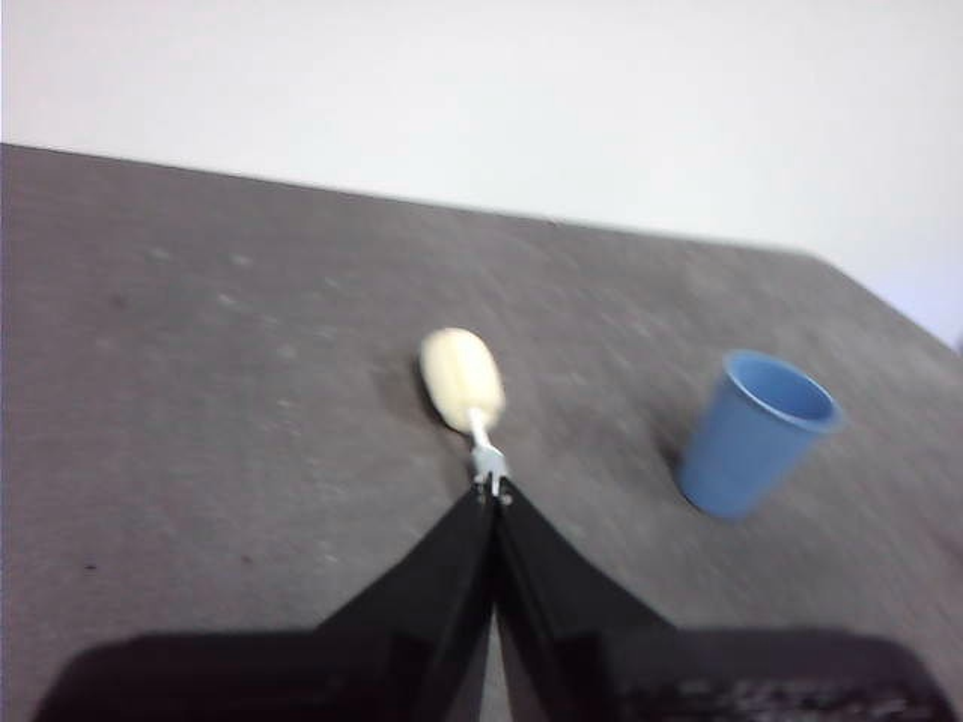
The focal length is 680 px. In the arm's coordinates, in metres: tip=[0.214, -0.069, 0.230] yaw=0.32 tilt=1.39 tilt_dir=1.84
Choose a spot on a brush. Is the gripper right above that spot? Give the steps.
Brush: pixel (462, 384)
Spot straight below the gripper: below the image
Error right in the image ≈ 0.027 m
Error up in the image ≈ 0.303 m
Image right, in the arm's axes = (cos(yaw), sin(yaw)) = (cos(0.32), sin(0.32)) = (0.949, 0.315)
Image up, in the arm's axes = (-sin(yaw), cos(yaw)) = (-0.315, 0.949)
Move = error right · image right + error up · image up = 0.027 · (0.949, 0.315) + 0.303 · (-0.315, 0.949) = (-0.070, 0.296) m
Goal = tip + move = (0.214, -0.069) + (-0.070, 0.296) = (0.144, 0.227) m
Length of the move = √((-0.070)² + 0.296²) = 0.304 m
Lined up (within 0.02 m)? 0.304 ≥ 0.02, so no
